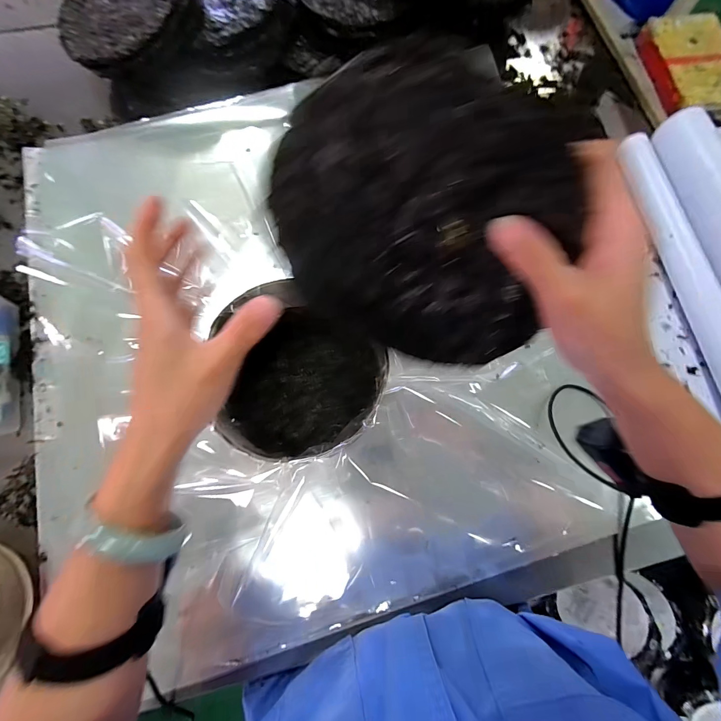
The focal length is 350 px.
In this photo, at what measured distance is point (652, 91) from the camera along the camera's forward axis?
1.872 feet

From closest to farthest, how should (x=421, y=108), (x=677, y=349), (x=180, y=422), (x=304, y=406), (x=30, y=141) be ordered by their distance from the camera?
1. (x=421, y=108)
2. (x=180, y=422)
3. (x=304, y=406)
4. (x=677, y=349)
5. (x=30, y=141)

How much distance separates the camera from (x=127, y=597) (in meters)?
0.23

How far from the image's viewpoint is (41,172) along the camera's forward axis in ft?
1.70

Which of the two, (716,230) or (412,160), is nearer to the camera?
(412,160)

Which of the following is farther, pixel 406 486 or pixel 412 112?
pixel 406 486

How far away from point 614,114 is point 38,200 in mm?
903

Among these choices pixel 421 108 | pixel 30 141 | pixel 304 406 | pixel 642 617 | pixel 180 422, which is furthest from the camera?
pixel 642 617

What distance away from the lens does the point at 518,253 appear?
0.20 metres

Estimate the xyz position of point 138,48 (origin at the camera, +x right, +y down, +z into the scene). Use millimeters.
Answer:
(-301, -423, 480)

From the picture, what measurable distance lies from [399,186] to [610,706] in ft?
1.07

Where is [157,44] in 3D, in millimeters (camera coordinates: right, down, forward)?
(-278, -432, 485)

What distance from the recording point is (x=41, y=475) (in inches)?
16.14

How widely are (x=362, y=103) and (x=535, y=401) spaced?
409mm

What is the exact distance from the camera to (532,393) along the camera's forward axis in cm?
46.7

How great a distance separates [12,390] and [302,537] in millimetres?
391

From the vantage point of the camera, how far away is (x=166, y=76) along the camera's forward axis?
521 mm

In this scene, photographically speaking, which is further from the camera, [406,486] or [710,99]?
[710,99]

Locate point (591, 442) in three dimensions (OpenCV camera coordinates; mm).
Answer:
(192, 69, 295)

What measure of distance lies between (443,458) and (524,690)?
246 millimetres

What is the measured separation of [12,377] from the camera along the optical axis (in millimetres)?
434

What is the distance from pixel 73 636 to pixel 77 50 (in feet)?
2.32

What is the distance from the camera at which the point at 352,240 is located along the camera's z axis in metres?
0.24
